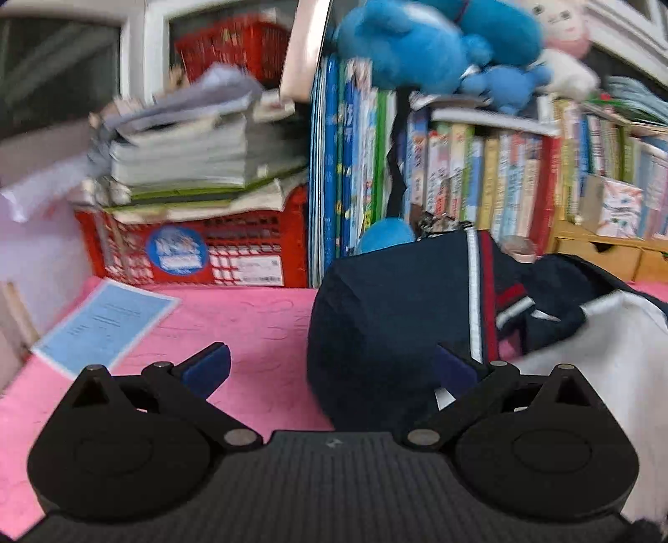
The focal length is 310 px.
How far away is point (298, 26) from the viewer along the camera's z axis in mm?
280

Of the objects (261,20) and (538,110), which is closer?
(261,20)

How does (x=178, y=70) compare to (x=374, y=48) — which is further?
(x=178, y=70)

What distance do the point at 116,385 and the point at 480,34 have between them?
1.631ft

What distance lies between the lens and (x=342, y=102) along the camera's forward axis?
0.324 m

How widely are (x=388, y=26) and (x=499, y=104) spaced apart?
0.625 ft

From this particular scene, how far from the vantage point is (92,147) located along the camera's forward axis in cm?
36.5

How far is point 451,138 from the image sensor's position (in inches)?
14.44

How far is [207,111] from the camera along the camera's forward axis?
11.64 inches

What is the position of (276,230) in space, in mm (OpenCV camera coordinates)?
(-69, -49, 380)

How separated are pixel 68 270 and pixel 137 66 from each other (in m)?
0.429

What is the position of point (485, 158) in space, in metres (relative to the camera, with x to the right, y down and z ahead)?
(0.221, -0.160, 0.389)

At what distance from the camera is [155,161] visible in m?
0.311

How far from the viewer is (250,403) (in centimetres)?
24.8

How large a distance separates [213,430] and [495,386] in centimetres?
7.7

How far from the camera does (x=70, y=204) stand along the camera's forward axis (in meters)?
0.347

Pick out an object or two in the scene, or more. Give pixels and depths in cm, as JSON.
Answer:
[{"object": "pink mat", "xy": [259, 318], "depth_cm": 35.5}]
